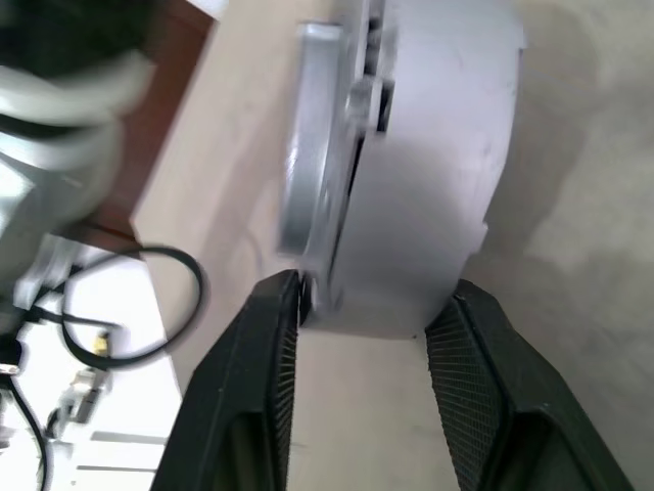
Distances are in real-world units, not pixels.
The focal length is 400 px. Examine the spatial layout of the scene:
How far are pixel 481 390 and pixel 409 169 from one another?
38 mm

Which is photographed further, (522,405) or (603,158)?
(603,158)

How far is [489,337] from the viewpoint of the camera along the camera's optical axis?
2.68 inches

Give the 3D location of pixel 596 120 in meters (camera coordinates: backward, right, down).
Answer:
(-0.093, 0.063, -0.029)

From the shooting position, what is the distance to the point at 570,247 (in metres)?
0.090

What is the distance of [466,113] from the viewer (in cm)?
6.9

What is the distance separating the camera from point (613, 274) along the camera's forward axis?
83 mm

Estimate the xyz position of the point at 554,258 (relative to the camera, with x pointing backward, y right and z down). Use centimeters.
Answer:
(-9.2, 5.3, 0.3)

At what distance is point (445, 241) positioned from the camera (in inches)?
2.81

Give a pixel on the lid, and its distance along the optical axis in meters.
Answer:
(429, 174), 0.069 meters

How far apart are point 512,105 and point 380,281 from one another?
39 millimetres

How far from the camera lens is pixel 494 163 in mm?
69

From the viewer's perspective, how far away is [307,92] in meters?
0.088

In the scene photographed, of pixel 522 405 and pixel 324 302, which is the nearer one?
pixel 522 405

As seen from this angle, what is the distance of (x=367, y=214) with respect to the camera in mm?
70

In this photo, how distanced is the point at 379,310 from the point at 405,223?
2.0 centimetres
